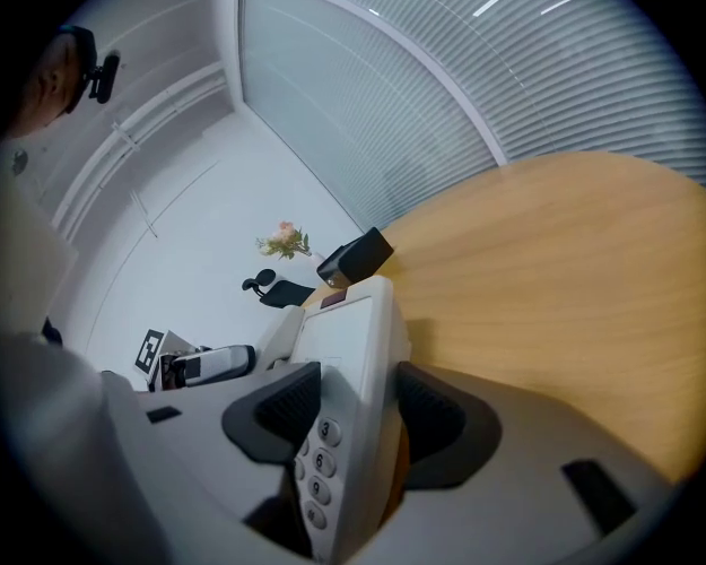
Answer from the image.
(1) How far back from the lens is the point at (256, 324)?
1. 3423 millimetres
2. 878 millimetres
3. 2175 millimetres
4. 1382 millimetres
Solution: 4. 1382 millimetres
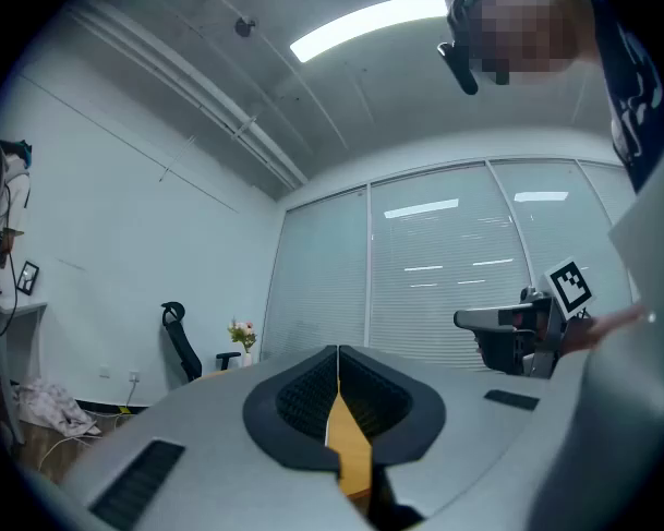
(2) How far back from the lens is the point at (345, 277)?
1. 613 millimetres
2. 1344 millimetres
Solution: 2. 1344 millimetres
